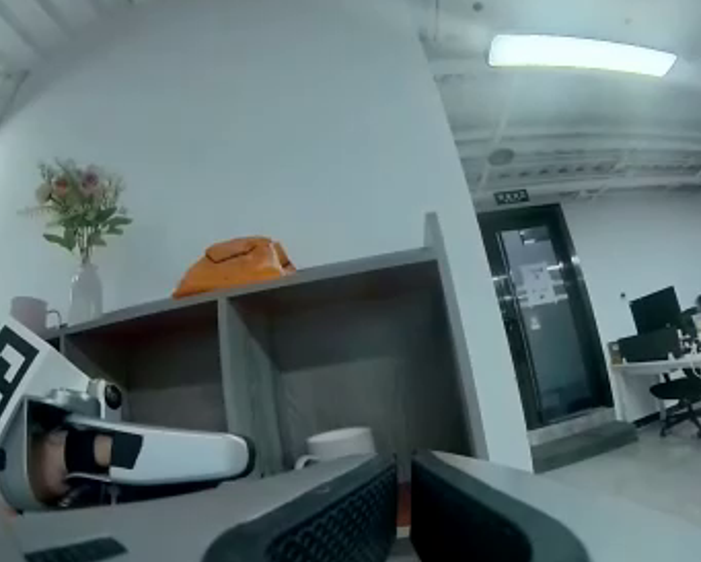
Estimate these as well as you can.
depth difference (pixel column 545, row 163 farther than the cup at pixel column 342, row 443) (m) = 2.26
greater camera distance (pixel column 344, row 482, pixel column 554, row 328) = pixel column 554, row 328
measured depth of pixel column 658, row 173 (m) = 2.49
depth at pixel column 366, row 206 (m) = 0.51
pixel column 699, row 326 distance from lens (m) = 1.52
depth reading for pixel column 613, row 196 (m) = 2.87
